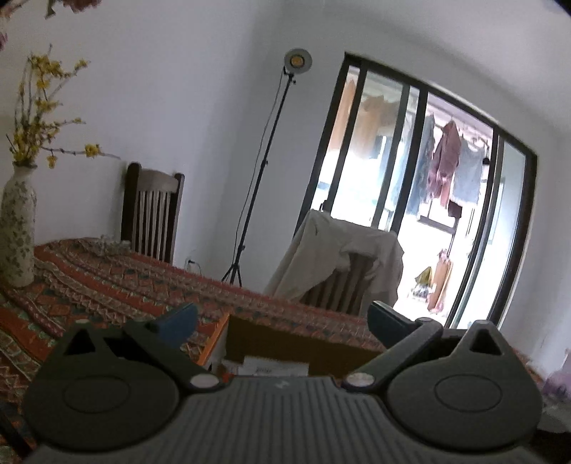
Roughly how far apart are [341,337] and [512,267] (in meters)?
2.672

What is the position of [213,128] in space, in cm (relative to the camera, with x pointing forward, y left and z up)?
(131.8, 37.9, 58.9)

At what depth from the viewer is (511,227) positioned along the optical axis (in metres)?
2.038

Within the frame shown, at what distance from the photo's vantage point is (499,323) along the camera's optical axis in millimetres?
2003

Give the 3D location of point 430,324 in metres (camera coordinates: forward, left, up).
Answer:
(0.087, -0.056, -0.033)

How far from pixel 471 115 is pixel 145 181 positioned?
8.674 feet

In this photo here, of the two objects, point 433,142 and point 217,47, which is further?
point 433,142

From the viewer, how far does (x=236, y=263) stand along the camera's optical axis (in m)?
1.741

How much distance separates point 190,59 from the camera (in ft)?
2.647

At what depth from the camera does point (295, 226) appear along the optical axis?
191.4 cm

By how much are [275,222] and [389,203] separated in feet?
3.056

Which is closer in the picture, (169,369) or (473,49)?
(169,369)

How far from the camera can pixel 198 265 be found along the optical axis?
1.751 m

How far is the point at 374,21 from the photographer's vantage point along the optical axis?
5.460 feet

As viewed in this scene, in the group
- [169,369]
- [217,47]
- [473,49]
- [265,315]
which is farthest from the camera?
[473,49]

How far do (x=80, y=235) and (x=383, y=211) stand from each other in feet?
6.501

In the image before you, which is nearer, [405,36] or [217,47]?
[217,47]

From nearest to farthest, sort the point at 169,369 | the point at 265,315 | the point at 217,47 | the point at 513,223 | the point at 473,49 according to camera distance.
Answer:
the point at 169,369
the point at 265,315
the point at 217,47
the point at 473,49
the point at 513,223

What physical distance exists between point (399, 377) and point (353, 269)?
1145 millimetres

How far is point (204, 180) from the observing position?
4.706ft

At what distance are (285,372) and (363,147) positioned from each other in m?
2.275

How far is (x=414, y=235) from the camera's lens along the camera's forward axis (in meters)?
3.475

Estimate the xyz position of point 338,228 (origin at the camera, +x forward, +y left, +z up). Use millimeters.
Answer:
(1164, -242, 42)
